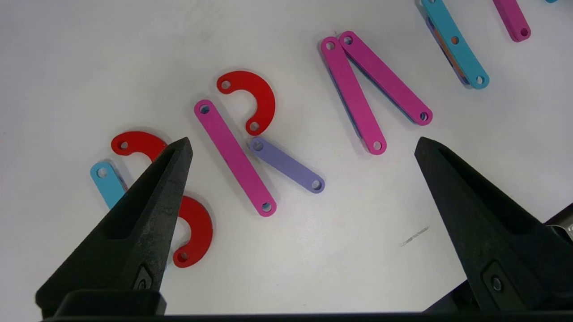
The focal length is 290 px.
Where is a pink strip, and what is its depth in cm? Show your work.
Location: (207, 114)
Endpoints: (199, 101), (271, 214)
Apparent size = √((271 − 199)² + (214 − 101)²) = 134 px
Physical size ≈ 13.1 cm
Depth = focal length × physical size ÷ apparent size = 290 × 13.1 ÷ 134 = 28.4 cm
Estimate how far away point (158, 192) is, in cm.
9.0
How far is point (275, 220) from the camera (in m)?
0.295
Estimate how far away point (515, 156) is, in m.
0.321
